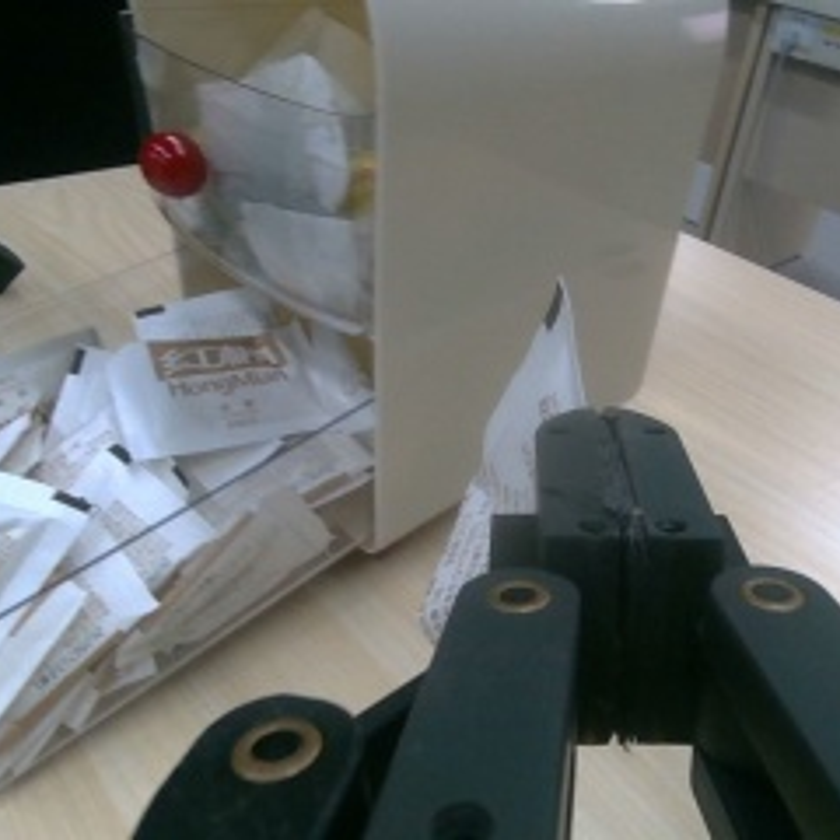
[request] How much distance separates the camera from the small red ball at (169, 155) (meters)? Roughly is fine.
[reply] 0.20 m
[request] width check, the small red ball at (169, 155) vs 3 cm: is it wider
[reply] no
